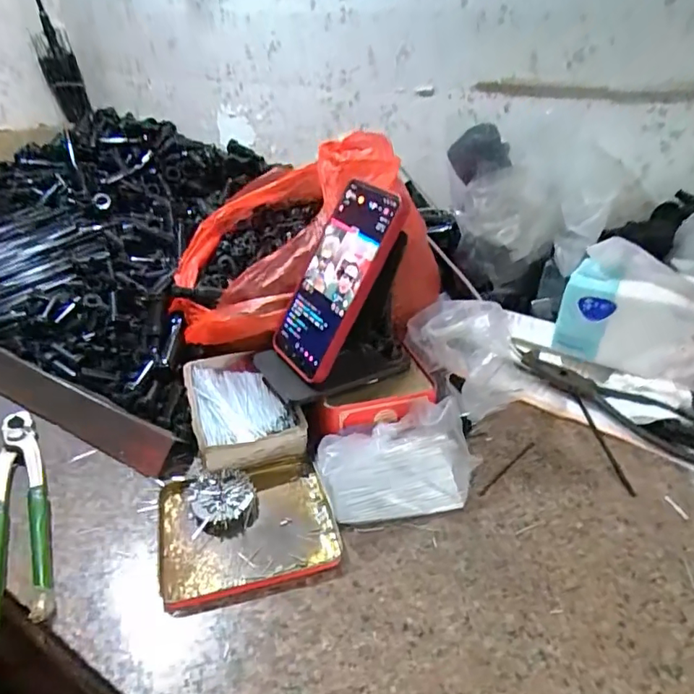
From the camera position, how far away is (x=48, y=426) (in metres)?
0.485

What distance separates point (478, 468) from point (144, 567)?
10.15 inches

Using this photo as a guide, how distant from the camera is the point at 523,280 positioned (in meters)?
0.610

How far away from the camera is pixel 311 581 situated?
341 mm

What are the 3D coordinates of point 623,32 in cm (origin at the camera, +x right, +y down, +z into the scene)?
(28.7, -32.7, 54.3)

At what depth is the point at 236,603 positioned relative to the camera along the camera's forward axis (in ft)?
1.077

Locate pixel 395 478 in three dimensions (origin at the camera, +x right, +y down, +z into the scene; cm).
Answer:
(3.7, 10.1, 39.9)

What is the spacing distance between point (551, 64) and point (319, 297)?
0.397 meters

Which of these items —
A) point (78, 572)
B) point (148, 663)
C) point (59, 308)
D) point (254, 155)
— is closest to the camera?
point (148, 663)

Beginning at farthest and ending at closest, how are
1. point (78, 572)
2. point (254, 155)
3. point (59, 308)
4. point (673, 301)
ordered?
point (254, 155)
point (59, 308)
point (673, 301)
point (78, 572)

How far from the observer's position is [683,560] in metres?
0.356

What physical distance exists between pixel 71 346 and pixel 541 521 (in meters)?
0.473

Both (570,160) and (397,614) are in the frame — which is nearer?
(397,614)

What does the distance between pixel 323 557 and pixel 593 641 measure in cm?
17.1

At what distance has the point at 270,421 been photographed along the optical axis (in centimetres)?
42.8

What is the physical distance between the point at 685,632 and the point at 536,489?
0.125 meters

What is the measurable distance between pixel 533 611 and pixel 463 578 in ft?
0.148

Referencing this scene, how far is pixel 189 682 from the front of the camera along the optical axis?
28.8 centimetres

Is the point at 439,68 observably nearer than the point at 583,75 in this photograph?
No

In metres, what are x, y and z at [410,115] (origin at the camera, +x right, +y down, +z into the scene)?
(0.084, -0.304, 0.687)

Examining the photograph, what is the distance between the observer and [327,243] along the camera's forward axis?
17.20 inches

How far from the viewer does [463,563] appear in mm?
352

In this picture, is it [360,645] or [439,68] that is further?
[439,68]
